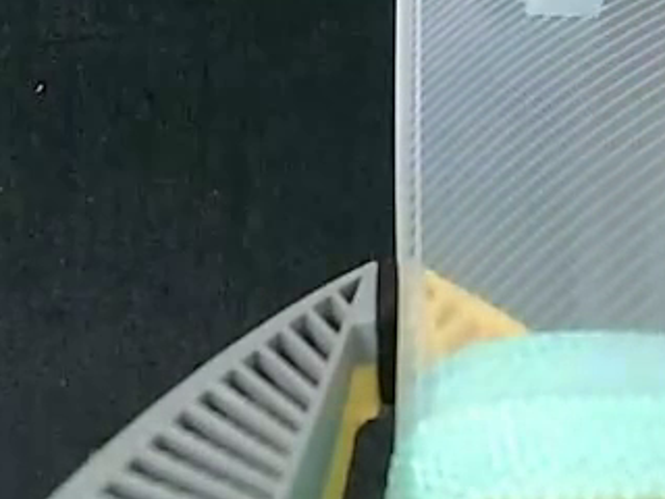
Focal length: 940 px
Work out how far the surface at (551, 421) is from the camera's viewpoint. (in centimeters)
Approx. 9.6cm.
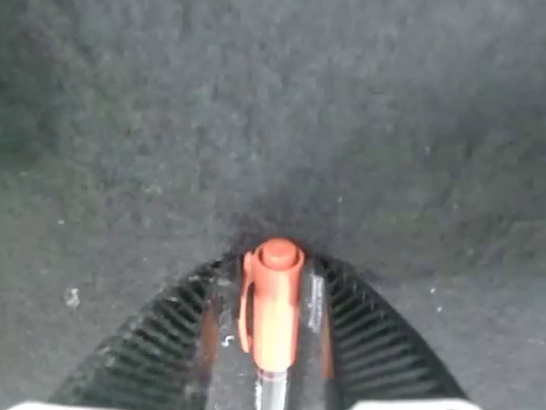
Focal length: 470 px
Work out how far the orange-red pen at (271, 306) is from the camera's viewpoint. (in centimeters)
Approx. 12.0cm.
